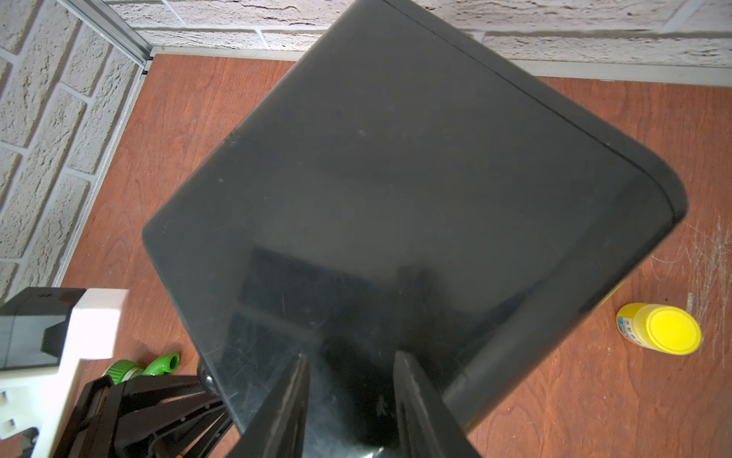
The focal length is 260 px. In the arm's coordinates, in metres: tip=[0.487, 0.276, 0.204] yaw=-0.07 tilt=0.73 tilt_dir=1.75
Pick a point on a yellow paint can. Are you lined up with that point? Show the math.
Yellow paint can: pixel (657, 326)
Going straight down, the gripper lands at: (358, 371)
Gap right in the picture ≈ 0.203 m
Gap up in the picture ≈ 0.004 m
Picture right, in the arm's axes = (cos(yaw), sin(yaw)) = (cos(-0.07), sin(-0.07)) = (0.998, -0.070)
Picture up, in the arm's axes = (-sin(yaw), cos(yaw)) = (0.070, 0.998)
Move = gap right × picture right + gap up × picture up = 0.203 × (0.998, -0.070) + 0.004 × (0.070, 0.998) = (0.203, -0.010) m
Target = tip + move = (0.487, 0.276) + (0.203, -0.010) = (0.690, 0.266) m
Distance to move = √(0.203² + (-0.010)²) = 0.203 m
Lined up (within 0.02 m)? 0.203 ≥ 0.02, so no
